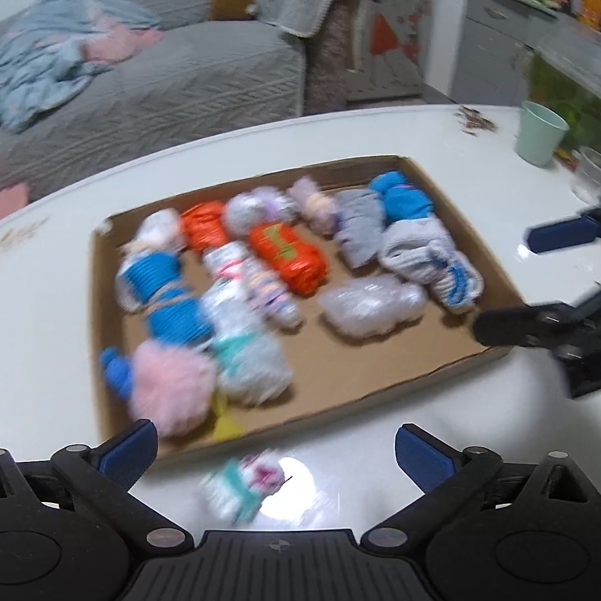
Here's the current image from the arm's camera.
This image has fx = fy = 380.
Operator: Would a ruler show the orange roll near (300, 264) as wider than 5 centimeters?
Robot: No.
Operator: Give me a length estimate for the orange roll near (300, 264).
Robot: 6.6 centimeters.
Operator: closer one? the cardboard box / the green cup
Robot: The cardboard box.
